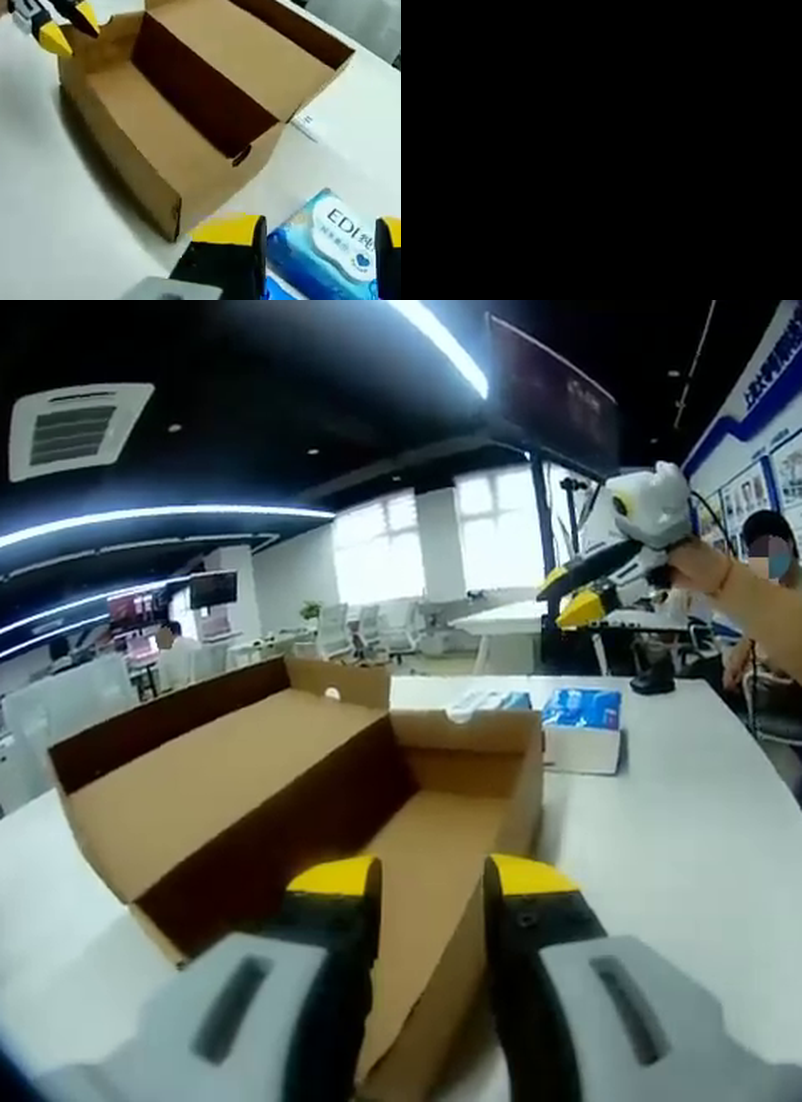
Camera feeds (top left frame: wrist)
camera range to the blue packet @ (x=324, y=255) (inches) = 9.0
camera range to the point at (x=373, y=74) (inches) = 25.8
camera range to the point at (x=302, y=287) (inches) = 9.9
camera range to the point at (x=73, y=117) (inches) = 13.9
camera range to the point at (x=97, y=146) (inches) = 12.8
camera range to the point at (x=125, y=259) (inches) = 10.2
